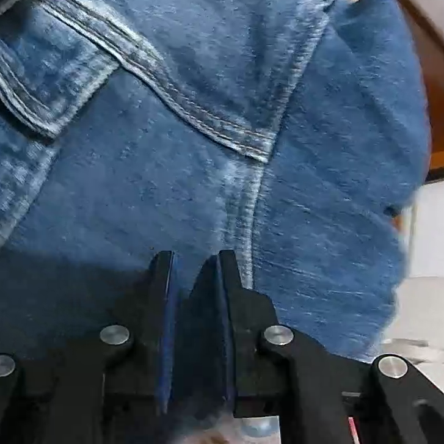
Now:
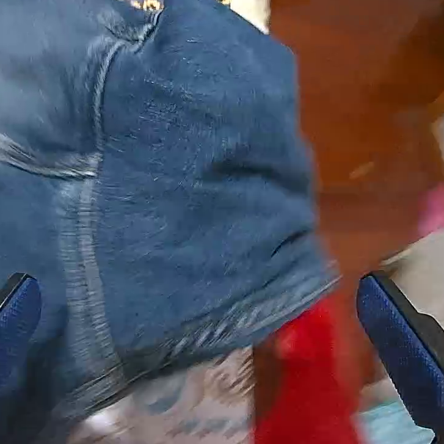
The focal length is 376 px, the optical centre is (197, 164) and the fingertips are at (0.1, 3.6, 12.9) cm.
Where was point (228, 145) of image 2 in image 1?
[407, 188]
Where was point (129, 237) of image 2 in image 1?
[298, 253]
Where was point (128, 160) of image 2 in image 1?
[312, 161]
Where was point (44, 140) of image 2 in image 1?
[205, 82]
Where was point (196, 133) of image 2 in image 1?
[385, 162]
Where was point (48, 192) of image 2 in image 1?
[196, 156]
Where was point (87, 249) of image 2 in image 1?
[244, 254]
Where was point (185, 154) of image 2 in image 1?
[374, 180]
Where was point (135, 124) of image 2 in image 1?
[333, 122]
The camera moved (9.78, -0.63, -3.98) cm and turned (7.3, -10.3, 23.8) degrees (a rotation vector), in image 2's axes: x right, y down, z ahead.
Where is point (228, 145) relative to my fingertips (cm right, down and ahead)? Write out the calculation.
In image 1: (407, 188)
Lens distortion: too large to triangulate
Depth ≈ 16.8 cm
Right of the camera = (x - centre x) · depth / focal length = (228 - 197) · 16.8 / 376 = 1.4 cm
Down from the camera = (y - centre y) · depth / focal length = (145 - 164) · 16.8 / 376 = -0.8 cm
From the fingertips = (right, down, depth) - fingertips = (1.4, -0.8, 16.8) - (0.1, 3.6, 12.9) = (1.3, -4.4, 3.9) cm
Between the fingers? no
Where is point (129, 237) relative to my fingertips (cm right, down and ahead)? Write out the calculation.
In image 1: (298, 253)
Lens distortion: small
Without the rotation = (298, 253) rotated by (-7.3, 10.3, -23.8) degrees = (420, 244)
Shift in x = 420 - 129 = 291 px
Pixels from centre = 420 - 197 = 223 px
Depth = (focal length · move right - pixels from centre · move ahead) / shift = (376 · 9.78 - 223 · (-3.98)) / 291 = (3677.28 - (-887.54)) / 291 = 4564.82 / 291 = 15.7 cm
Right of the camera = (x - centre x) · depth / focal length = (129 - 197) · 15.7 / 376 = -2.8 cm
Down from the camera = (y - centre y) · depth / focal length = (237 - 164) · 15.7 / 376 = 3.0 cm
From the fingertips = (right, down, depth) - fingertips = (-2.8, 3.0, 15.7) - (0.1, 3.6, 12.9) = (-2.9, -0.6, 2.8) cm
Between the fingers? no
